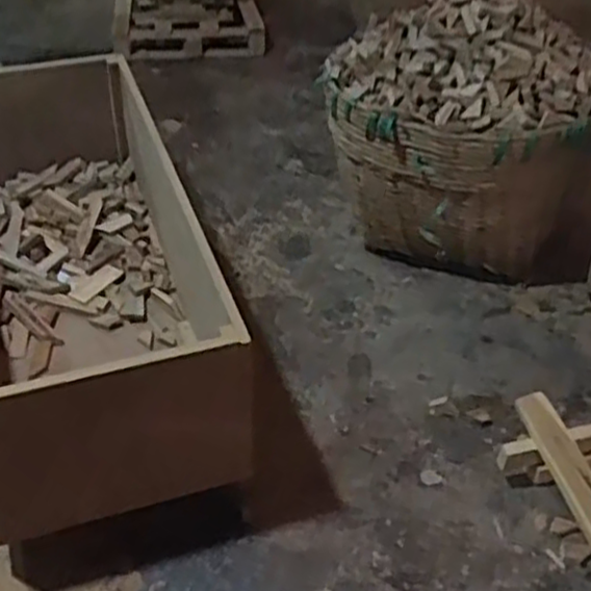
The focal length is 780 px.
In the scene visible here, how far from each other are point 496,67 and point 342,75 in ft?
1.11

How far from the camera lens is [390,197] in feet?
6.28

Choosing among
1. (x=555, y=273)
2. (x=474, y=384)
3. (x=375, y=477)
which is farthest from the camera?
(x=555, y=273)

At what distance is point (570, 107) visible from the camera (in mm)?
1631

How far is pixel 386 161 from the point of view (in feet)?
5.90

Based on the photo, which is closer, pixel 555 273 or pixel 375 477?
pixel 375 477

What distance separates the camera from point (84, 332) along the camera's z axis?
1832mm

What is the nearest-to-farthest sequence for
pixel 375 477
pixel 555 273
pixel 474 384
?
pixel 375 477 < pixel 474 384 < pixel 555 273

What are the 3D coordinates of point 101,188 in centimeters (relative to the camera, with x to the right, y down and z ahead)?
(-52.3, -28.7, 208.9)

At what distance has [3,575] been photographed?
4.968 ft

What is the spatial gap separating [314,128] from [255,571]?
4.417 ft

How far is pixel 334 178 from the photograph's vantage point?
2293 mm

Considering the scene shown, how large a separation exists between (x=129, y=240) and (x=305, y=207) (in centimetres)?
55.4

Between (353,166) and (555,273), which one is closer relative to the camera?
(353,166)

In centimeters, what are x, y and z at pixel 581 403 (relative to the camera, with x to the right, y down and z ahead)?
(65.4, 24.7, 180.3)

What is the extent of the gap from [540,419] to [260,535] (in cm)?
64.4

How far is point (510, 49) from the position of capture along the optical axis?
1.55 meters

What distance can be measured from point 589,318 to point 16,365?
55.23 inches

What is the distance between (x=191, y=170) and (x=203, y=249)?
1.12 m

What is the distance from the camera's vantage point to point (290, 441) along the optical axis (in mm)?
1621

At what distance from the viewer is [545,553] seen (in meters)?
1.59

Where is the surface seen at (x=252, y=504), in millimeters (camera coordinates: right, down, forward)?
(-91, 440, 1631)

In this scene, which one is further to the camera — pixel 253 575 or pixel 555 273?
pixel 555 273
